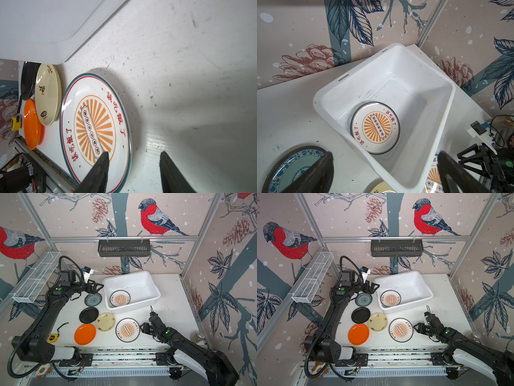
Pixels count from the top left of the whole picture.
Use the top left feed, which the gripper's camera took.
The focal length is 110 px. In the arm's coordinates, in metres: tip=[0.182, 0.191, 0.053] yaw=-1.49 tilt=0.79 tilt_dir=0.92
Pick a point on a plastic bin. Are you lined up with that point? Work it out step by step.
Plastic bin: at (30, 25)
Where the gripper would land if it went straight down: (154, 141)
Error right in the image: about -0.114 m
Error up in the image: about 0.129 m
Image right, in the arm's axes = (cos(yaw), sin(yaw)) = (cos(-1.49), sin(-1.49)) = (0.081, -0.997)
Image up, in the arm's axes = (-sin(yaw), cos(yaw)) = (0.997, 0.081)
Move = error right * image right + error up * image up = -0.114 * (0.081, -0.997) + 0.129 * (0.997, 0.081) = (0.119, 0.124) m
Goal = tip + move = (0.182, 0.191) + (0.119, 0.124) = (0.301, 0.315) m
Distance to move = sqrt(0.119^2 + 0.124^2) = 0.172 m
Lined up (within 0.02 m)? 0.172 >= 0.02, so no
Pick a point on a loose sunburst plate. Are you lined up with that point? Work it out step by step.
Loose sunburst plate: at (95, 127)
Where the gripper would land if it went straight down: (154, 141)
Error right in the image: about -0.100 m
Error up in the image: about 0.003 m
Image right, in the arm's axes = (cos(yaw), sin(yaw)) = (cos(-1.49), sin(-1.49)) = (0.081, -0.997)
Image up, in the arm's axes = (-sin(yaw), cos(yaw)) = (0.997, 0.081)
Move = error right * image right + error up * image up = -0.100 * (0.081, -0.997) + 0.003 * (0.997, 0.081) = (-0.005, 0.100) m
Goal = tip + move = (0.182, 0.191) + (-0.005, 0.100) = (0.177, 0.291) m
Distance to move = sqrt((-0.005)^2 + 0.100^2) = 0.100 m
Lined up (within 0.02 m)? 0.100 >= 0.02, so no
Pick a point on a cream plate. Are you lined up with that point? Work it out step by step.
Cream plate: at (47, 93)
Where the gripper would land if it went straight down: (154, 141)
Error right in the image: about -0.311 m
Error up in the image: about 0.060 m
Image right, in the arm's axes = (cos(yaw), sin(yaw)) = (cos(-1.49), sin(-1.49)) = (0.081, -0.997)
Image up, in the arm's axes = (-sin(yaw), cos(yaw)) = (0.997, 0.081)
Move = error right * image right + error up * image up = -0.311 * (0.081, -0.997) + 0.060 * (0.997, 0.081) = (0.035, 0.315) m
Goal = tip + move = (0.182, 0.191) + (0.035, 0.315) = (0.217, 0.506) m
Distance to move = sqrt(0.035^2 + 0.315^2) = 0.317 m
Lined up (within 0.02 m)? 0.317 >= 0.02, so no
